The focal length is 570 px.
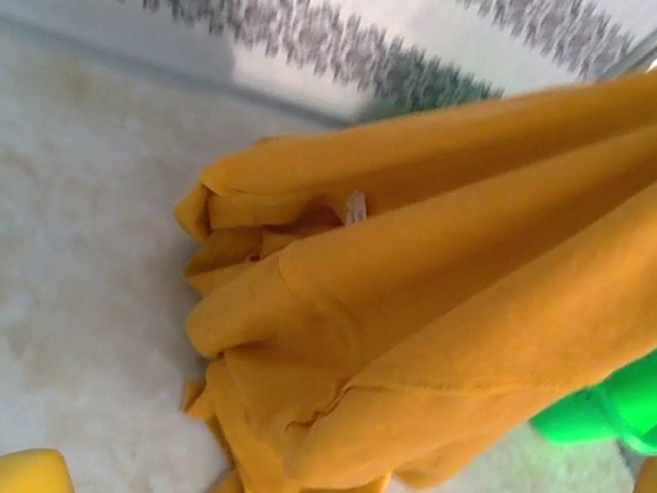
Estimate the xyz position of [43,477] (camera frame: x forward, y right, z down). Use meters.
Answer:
(0.087, -0.044, 0.036)

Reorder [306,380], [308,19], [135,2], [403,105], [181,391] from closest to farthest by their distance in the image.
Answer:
[306,380]
[181,391]
[135,2]
[308,19]
[403,105]

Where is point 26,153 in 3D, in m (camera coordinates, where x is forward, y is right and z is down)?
(0.378, -0.197, -0.061)

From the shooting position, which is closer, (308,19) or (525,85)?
(308,19)

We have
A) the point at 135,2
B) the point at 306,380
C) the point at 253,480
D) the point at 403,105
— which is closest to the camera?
the point at 306,380

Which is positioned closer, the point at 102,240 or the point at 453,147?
the point at 453,147

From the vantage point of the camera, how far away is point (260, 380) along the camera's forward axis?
0.298 metres

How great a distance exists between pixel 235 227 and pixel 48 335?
122mm

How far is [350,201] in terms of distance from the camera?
29.5 cm

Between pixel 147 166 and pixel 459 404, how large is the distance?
32.2 centimetres

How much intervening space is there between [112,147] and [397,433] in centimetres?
31.7

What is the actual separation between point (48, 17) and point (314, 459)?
1.353 ft

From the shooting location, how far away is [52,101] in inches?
16.31

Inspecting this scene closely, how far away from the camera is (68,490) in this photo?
9.6cm

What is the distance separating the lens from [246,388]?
0.989ft

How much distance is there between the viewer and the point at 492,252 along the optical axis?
221 millimetres

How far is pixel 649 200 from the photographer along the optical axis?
0.168 meters

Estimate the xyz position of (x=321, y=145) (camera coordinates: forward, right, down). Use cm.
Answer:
(29.1, -0.3, -5.1)

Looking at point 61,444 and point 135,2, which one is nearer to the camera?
point 61,444

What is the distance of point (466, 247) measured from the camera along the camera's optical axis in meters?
0.224

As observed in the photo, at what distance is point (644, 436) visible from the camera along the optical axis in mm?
473

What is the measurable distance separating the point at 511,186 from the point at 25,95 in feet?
1.142

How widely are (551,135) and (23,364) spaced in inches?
11.27
